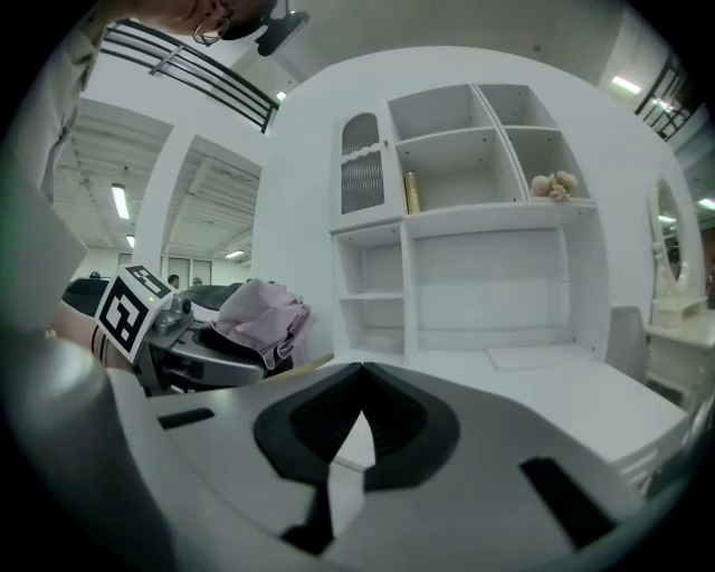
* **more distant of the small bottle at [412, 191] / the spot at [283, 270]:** the spot at [283, 270]
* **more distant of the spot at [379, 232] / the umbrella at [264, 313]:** the spot at [379, 232]
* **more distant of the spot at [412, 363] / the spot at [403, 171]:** the spot at [403, 171]
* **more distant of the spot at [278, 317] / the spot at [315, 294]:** the spot at [315, 294]
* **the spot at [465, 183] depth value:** 621 mm
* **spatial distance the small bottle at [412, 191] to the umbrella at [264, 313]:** 657 mm
